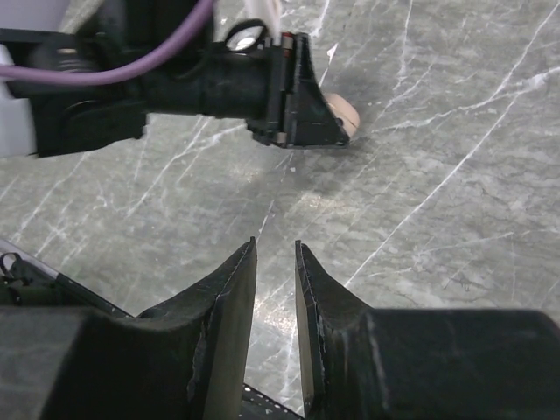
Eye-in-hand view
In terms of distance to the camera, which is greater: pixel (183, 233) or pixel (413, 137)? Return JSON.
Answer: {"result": "pixel (183, 233)"}
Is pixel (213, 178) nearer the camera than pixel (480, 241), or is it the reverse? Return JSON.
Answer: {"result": "pixel (480, 241)"}
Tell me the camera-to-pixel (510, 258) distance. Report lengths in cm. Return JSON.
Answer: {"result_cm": 34.3}
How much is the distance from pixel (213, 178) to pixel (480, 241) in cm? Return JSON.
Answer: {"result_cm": 32.4}
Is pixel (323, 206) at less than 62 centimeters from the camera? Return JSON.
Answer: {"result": true}
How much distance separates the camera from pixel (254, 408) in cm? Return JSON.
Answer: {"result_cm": 38.6}
